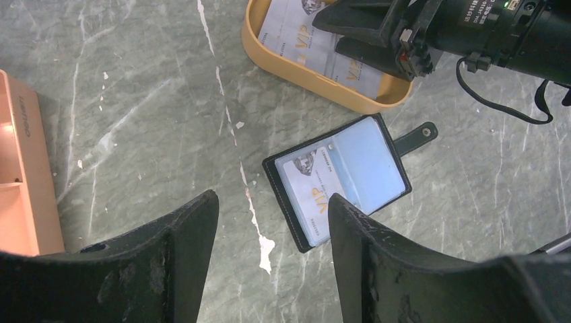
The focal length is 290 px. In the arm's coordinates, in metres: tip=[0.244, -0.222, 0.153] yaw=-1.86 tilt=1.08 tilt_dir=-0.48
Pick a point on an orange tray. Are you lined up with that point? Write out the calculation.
Orange tray: pixel (30, 229)
Where the gripper would land, going straight down: (229, 203)
Error right in the picture ≈ -0.143 m
Error up in the picture ≈ -0.021 m
Picture right, in the arm's axes = (cos(yaw), sin(yaw)) = (cos(-1.86), sin(-1.86)) = (-0.285, -0.958)
Picture up, in the arm's axes = (-sin(yaw), cos(yaw)) = (0.958, -0.285)
Move = error right × picture right + error up × picture up = -0.143 × (-0.285, -0.958) + (-0.021) × (0.958, -0.285) = (0.021, 0.143) m
Target = tip + move = (0.244, -0.222) + (0.021, 0.143) = (0.265, -0.079) m
Length of the move = √(0.021² + 0.143²) = 0.145 m
Lined up (within 0.02 m)? 0.145 ≥ 0.02, so no
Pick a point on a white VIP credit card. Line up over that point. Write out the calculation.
White VIP credit card: pixel (310, 171)
Where the gripper would land, going straight down: (229, 203)
Error right in the picture ≈ 0.079 m
Error up in the picture ≈ 0.034 m
Picture right, in the arm's axes = (cos(yaw), sin(yaw)) = (cos(-1.86), sin(-1.86)) = (-0.285, -0.958)
Picture up, in the arm's axes = (-sin(yaw), cos(yaw)) = (0.958, -0.285)
Move = error right × picture right + error up × picture up = 0.079 × (-0.285, -0.958) + 0.034 × (0.958, -0.285) = (0.010, -0.085) m
Target = tip + move = (0.244, -0.222) + (0.010, -0.085) = (0.254, -0.307) m
Length of the move = √(0.010² + (-0.085)²) = 0.086 m
Already lined up (within 0.02 m)? 0.086 ≥ 0.02, so no
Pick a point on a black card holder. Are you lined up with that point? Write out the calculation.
Black card holder: pixel (423, 134)
Where the gripper would land, going straight down: (229, 203)
Error right in the picture ≈ 0.237 m
Error up in the picture ≈ 0.088 m
Picture right, in the arm's axes = (cos(yaw), sin(yaw)) = (cos(-1.86), sin(-1.86)) = (-0.285, -0.958)
Picture up, in the arm's axes = (-sin(yaw), cos(yaw)) = (0.958, -0.285)
Move = error right × picture right + error up × picture up = 0.237 × (-0.285, -0.958) + 0.088 × (0.958, -0.285) = (0.017, -0.252) m
Target = tip + move = (0.244, -0.222) + (0.017, -0.252) = (0.261, -0.474) m
Length of the move = √(0.017² + (-0.252)²) = 0.253 m
Lined up (within 0.02 m)? 0.253 ≥ 0.02, so no
